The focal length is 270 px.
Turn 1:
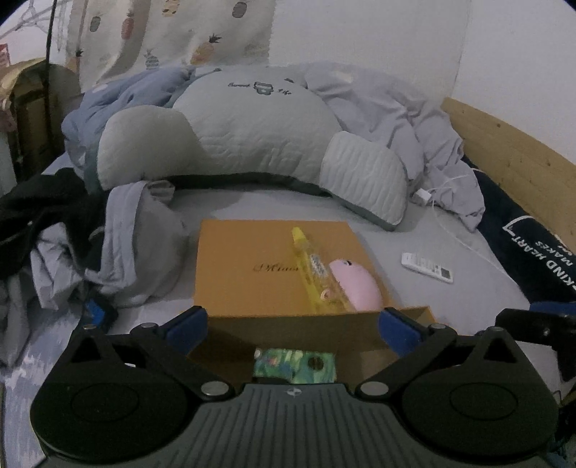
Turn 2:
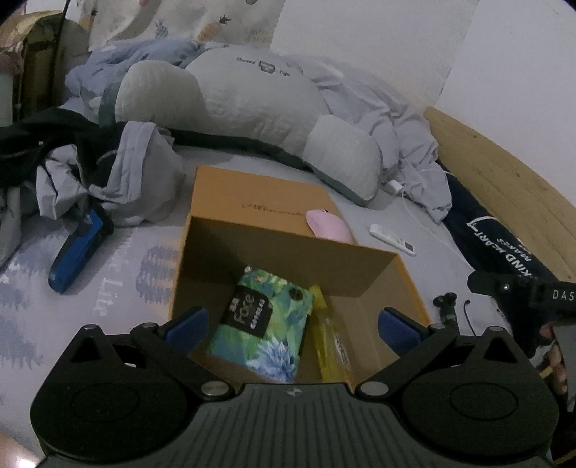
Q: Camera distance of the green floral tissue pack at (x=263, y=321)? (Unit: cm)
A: 28 cm
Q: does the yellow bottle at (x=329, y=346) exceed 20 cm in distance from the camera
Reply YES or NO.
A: YES
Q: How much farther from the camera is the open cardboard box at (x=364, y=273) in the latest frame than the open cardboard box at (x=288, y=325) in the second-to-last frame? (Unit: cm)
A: 12 cm
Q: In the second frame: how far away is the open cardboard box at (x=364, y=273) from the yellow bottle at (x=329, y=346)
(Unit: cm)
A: 12 cm
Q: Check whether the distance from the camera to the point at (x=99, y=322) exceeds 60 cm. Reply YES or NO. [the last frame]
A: NO
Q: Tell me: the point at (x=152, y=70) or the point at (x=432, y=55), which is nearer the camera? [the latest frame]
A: the point at (x=152, y=70)
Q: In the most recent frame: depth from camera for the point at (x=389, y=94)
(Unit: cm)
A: 105 cm
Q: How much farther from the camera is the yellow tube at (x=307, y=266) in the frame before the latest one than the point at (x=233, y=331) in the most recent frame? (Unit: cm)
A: 12 cm
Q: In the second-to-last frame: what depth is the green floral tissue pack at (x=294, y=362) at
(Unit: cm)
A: 28 cm
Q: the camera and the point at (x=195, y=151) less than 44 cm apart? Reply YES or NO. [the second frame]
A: NO
